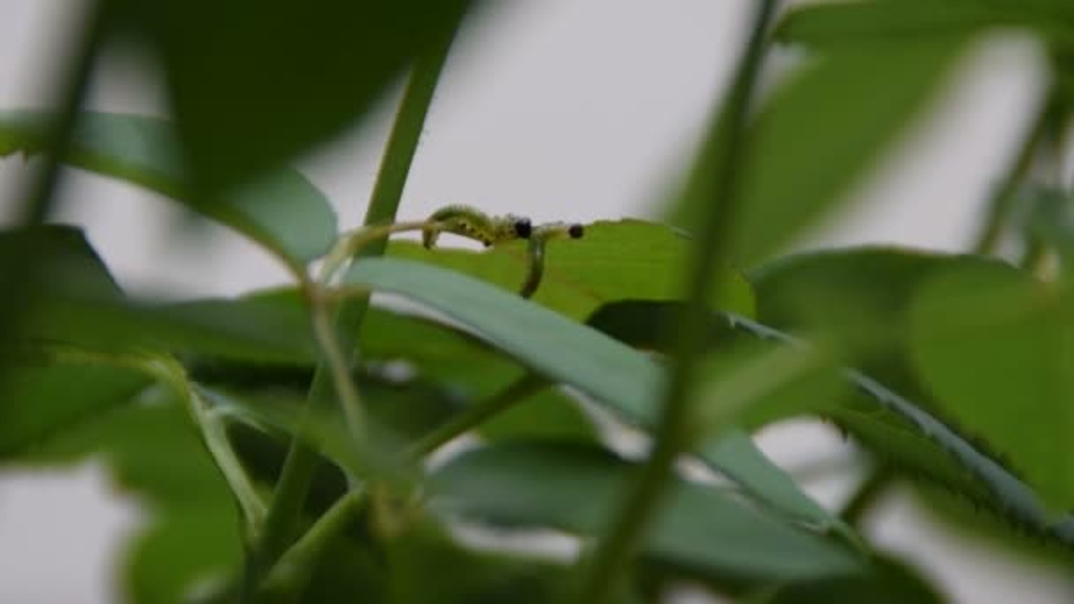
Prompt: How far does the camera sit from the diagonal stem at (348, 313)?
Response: Estimated at 24.4 cm.

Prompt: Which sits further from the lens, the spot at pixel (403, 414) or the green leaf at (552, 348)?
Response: It would be the spot at pixel (403, 414).

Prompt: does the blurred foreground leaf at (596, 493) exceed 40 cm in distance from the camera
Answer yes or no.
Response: No.

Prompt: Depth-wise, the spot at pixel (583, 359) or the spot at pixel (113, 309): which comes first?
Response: That's the spot at pixel (113, 309).

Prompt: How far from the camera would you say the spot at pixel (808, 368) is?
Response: Maybe 17.9 cm.

